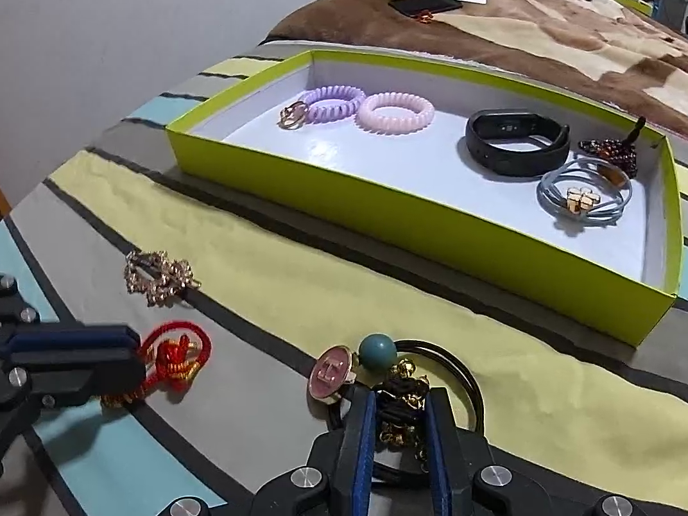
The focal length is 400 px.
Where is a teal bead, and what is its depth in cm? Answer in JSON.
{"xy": [375, 350], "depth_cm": 13.0}
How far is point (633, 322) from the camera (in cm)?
13.0
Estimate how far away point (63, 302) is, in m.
0.16
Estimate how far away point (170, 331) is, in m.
0.14
